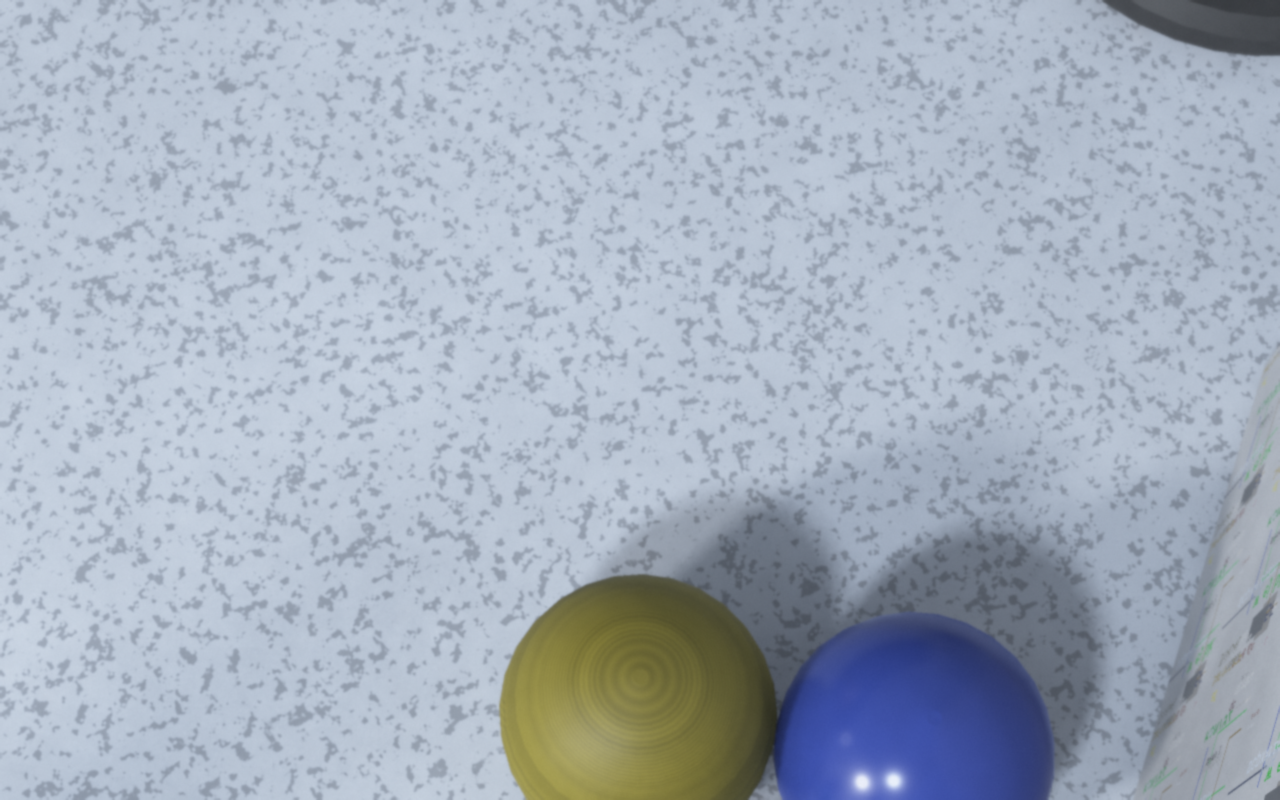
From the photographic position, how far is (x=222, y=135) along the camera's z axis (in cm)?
58.2

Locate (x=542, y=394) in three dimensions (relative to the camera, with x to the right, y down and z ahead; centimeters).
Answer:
(-2.7, -0.2, 55.3)

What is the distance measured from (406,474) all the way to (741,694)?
0.127 metres

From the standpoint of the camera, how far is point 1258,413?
21.26 inches

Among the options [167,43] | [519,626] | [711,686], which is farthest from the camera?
[167,43]

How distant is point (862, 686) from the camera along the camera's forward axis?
18.06 inches

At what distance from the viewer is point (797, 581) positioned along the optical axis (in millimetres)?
533

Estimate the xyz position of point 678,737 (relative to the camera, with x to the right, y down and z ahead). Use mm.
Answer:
(9, 76, 452)

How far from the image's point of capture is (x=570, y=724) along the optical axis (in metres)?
0.455

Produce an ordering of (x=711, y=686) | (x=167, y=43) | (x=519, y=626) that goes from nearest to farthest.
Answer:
(x=711, y=686), (x=519, y=626), (x=167, y=43)

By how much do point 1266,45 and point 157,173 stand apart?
324 millimetres

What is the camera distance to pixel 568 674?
45.8 cm

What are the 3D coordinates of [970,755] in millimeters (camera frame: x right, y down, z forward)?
(74, 79, 450)

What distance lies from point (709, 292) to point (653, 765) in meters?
0.161

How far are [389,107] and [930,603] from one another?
212mm

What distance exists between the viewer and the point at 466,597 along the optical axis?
530 mm

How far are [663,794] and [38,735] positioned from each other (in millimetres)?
169

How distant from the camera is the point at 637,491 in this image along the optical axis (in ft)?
1.779

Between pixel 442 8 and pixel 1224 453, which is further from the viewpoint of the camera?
pixel 442 8

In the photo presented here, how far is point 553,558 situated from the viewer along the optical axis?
534mm

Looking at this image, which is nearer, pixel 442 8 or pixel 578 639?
pixel 578 639

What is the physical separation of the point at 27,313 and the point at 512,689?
0.189 metres
